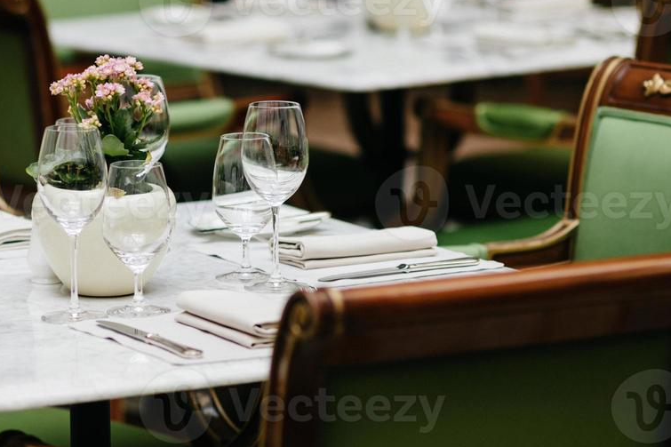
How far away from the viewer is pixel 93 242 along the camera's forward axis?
366 cm

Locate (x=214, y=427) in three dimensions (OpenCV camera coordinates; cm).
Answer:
(-16, 27, 421)

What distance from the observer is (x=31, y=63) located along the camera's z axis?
6.06m

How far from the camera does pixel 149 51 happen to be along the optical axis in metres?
6.95

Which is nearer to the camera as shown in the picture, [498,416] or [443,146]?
[498,416]

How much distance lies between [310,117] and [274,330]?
9606mm

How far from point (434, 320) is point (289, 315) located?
13 centimetres

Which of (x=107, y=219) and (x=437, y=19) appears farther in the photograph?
(x=437, y=19)

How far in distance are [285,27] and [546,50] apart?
722 mm

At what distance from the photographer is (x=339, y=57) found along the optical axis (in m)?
6.77

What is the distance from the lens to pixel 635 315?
2720mm

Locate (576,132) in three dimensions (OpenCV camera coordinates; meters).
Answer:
(0.37, -0.14, 4.86)

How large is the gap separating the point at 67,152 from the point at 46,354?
0.34m

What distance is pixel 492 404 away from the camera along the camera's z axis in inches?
107

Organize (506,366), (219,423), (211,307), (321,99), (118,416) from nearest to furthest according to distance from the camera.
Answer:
(506,366) < (211,307) < (219,423) < (118,416) < (321,99)

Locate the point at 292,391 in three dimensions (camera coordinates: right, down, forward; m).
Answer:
(-0.03, 0.13, 2.49)

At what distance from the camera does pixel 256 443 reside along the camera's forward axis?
406 cm

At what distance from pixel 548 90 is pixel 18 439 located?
10.6 m

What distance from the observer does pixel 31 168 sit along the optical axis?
364cm

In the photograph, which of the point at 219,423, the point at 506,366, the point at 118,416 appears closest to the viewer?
the point at 506,366

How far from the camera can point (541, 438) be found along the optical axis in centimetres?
277

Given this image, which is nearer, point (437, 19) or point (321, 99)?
point (437, 19)

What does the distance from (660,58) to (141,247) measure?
97.5 inches
